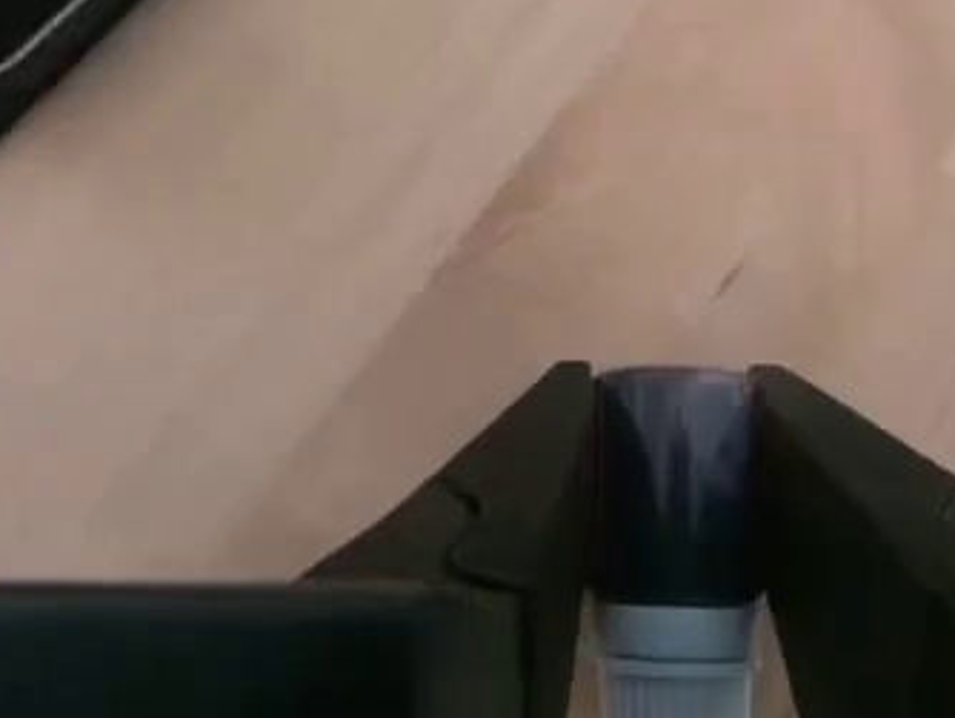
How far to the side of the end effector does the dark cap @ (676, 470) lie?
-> 0.003 metres left.
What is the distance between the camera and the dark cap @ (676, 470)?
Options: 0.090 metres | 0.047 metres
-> 0.090 metres
